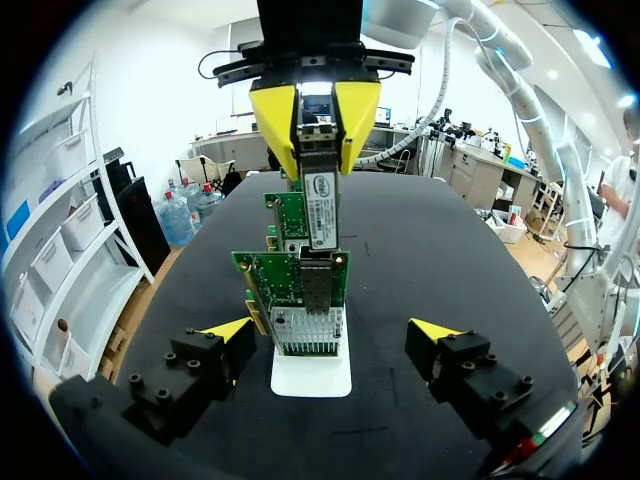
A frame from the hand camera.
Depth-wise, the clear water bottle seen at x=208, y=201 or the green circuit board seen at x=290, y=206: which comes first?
The green circuit board.
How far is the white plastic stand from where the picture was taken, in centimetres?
Roughly 18.0 cm.
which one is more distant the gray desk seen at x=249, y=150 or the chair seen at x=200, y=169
The gray desk.
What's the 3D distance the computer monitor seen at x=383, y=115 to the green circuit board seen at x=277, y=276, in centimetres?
Roughly 279.0 cm.
